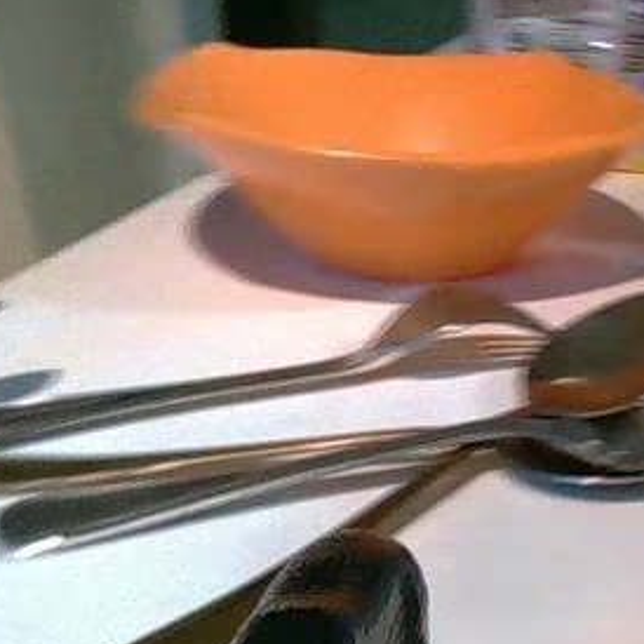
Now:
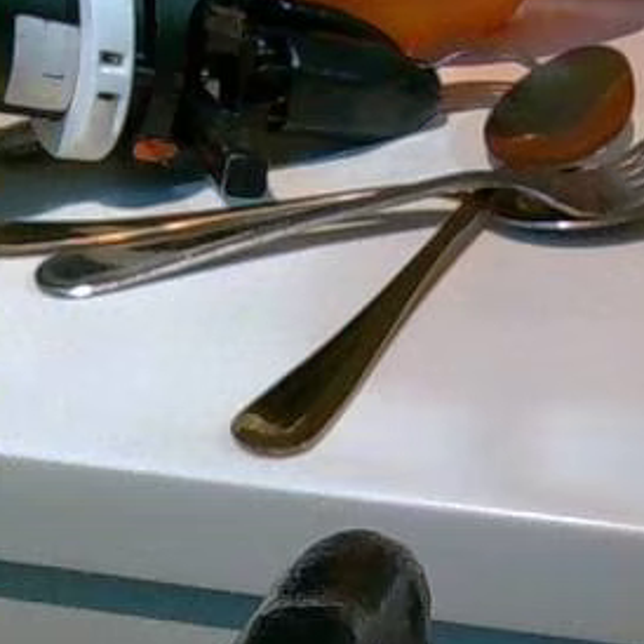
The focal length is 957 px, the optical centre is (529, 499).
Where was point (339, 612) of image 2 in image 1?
on the gripper
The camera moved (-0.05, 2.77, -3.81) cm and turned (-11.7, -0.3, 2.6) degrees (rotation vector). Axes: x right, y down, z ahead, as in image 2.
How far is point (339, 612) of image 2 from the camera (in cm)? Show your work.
Match in image 1: it moves with the camera, so can't triangulate
Depth by eye ≈ 8.0 cm
